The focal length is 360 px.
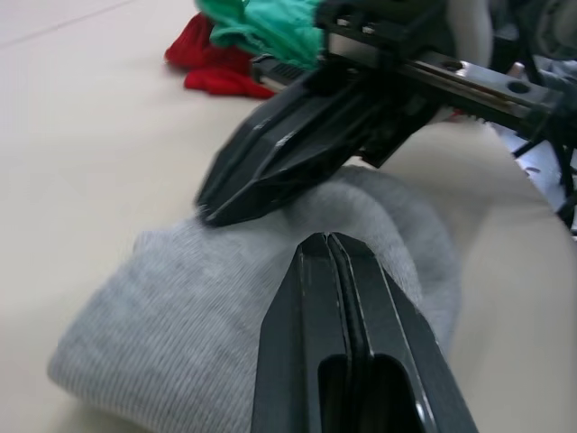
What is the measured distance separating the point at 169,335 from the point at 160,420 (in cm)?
1.7

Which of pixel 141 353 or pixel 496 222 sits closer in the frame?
pixel 141 353

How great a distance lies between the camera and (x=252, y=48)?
0.267 m

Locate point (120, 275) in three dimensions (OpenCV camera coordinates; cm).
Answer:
(-4.2, 1.5, 8.8)

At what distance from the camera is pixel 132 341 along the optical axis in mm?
73

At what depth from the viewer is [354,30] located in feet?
0.394

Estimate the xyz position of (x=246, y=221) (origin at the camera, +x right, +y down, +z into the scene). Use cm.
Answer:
(-1.4, 0.2, 11.7)

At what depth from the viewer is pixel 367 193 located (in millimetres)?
124

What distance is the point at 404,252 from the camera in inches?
4.22

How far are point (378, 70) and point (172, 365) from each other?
0.373ft

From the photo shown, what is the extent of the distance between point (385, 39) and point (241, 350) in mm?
104

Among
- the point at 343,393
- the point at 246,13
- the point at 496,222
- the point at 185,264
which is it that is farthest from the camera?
the point at 246,13

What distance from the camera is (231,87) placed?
0.847ft

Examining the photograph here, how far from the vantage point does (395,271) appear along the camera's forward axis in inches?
3.83

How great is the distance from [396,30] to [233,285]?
0.097 m

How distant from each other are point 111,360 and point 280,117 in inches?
3.49

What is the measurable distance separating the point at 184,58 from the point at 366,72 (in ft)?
0.627

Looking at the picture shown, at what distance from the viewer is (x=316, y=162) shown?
12.0 cm

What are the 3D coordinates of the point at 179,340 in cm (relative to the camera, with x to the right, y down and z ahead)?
(-2.3, 2.6, 7.4)

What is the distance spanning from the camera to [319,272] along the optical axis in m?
0.071

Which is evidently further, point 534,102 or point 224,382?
point 534,102

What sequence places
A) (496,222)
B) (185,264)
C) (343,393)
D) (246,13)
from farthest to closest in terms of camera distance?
(246,13) > (496,222) > (185,264) > (343,393)

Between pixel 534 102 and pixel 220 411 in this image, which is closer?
pixel 220 411
